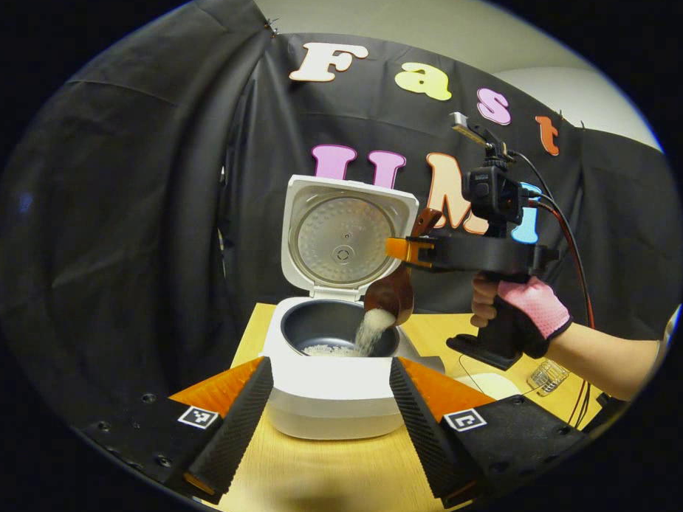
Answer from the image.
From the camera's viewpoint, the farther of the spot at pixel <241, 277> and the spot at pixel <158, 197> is the spot at pixel <241, 277>.
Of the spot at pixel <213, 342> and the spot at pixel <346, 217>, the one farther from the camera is the spot at pixel <213, 342>.
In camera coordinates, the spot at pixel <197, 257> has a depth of 0.575 metres.
